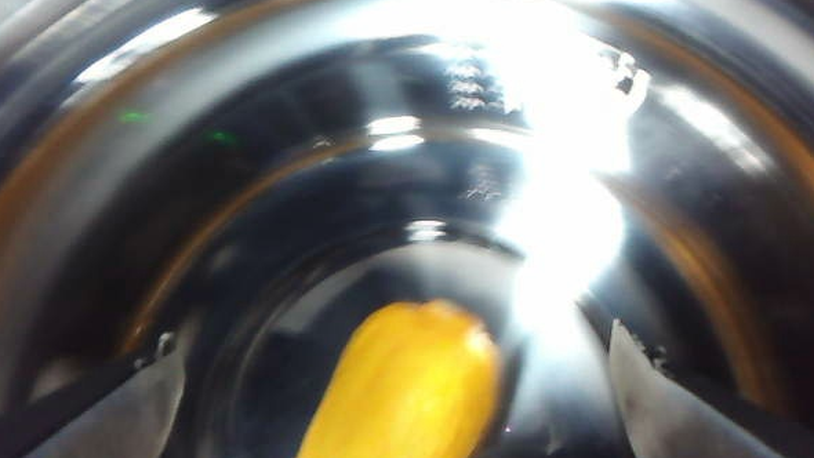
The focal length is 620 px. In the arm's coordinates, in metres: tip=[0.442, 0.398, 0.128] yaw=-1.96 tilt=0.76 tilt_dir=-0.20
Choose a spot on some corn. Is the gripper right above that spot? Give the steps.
Corn: at (391, 435)
Going straight down, the gripper lands at: (415, 368)
Gap right in the picture ≈ -0.007 m
Gap up in the picture ≈ -0.015 m
Picture right, in the arm's axes = (cos(yaw), sin(yaw)) = (cos(-1.96), sin(-1.96)) = (-0.379, -0.925)
Picture up, in the arm's axes = (-sin(yaw), cos(yaw)) = (0.925, -0.379)
Move = gap right × picture right + gap up × picture up = -0.007 × (-0.379, -0.925) + (-0.015) × (0.925, -0.379) = (-0.011, 0.012) m
New position = tip + move = (0.442, 0.398) + (-0.011, 0.012) = (0.431, 0.410) m
Length of the move = √((-0.011)² + 0.012²) = 0.016 m
Lined up (within 0.02 m)? 0.016 < 0.02, so yes
